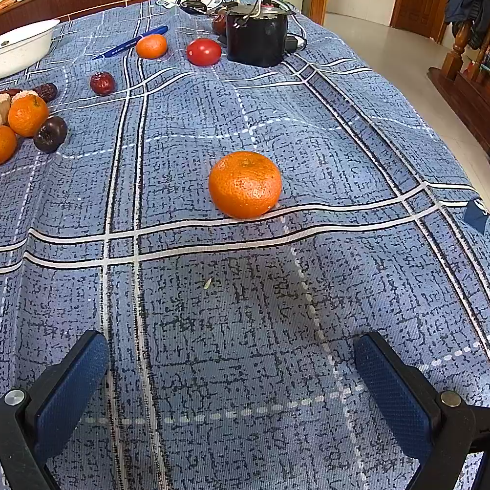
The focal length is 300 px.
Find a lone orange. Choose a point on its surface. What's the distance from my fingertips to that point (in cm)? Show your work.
Where the fingertips would meet: pixel (234, 329), depth: about 12.9 cm
Lone orange: pixel (245, 183), depth: about 12.8 cm
Forward = object depth - fingertip depth = 12.8 - 12.9 = -0.1 cm
Right of the fingertips: about 0.5 cm
Down from the fingertips: about -6.4 cm
Straight-line distance = sqrt(forward^2 + right^2 + down^2) = sqrt((-0.1)^2 + 0.5^2 + (-6.4)^2) = 6.4 cm
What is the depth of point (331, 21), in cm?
274.4
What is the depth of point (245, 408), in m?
0.098
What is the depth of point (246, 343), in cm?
11.2
